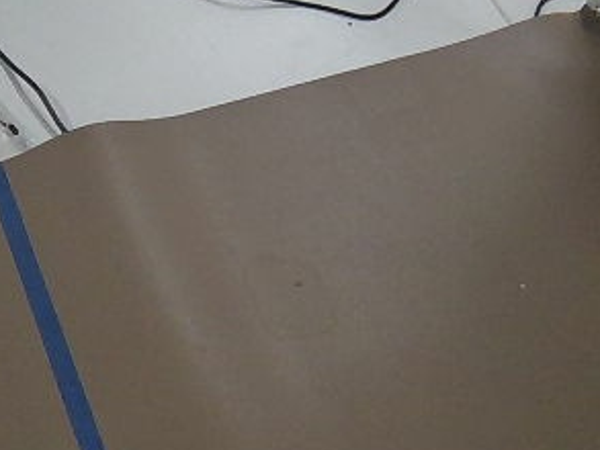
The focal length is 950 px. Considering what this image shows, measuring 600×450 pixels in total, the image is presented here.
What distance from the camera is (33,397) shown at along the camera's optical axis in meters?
0.417

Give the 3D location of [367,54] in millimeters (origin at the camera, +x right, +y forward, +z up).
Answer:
(48, 696, 123)

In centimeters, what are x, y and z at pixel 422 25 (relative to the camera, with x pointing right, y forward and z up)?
(9.1, 71.9, 14.8)

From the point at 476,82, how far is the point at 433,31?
173 mm

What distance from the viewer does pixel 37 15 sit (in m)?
0.672

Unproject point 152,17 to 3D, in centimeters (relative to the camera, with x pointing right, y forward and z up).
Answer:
(-10.7, 68.7, 15.0)

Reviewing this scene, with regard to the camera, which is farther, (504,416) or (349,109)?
(349,109)

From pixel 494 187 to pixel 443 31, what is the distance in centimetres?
23.4

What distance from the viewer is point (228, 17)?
0.697 m

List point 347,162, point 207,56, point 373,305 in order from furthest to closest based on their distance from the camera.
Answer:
point 207,56 → point 347,162 → point 373,305

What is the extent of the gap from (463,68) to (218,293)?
208 mm

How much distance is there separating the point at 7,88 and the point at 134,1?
0.121 m

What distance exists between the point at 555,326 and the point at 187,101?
0.298 meters

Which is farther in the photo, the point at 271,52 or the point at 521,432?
the point at 271,52

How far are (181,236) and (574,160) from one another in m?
0.223

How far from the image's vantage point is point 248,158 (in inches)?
19.85

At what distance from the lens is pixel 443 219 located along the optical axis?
0.502 meters

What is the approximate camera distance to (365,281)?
0.476 metres

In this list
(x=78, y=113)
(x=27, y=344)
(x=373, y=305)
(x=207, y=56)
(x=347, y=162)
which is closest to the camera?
(x=27, y=344)

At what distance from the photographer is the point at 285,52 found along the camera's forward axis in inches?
27.03

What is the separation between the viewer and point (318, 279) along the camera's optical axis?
0.472m

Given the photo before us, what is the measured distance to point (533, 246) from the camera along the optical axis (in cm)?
50.2

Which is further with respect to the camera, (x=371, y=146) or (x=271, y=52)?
(x=271, y=52)
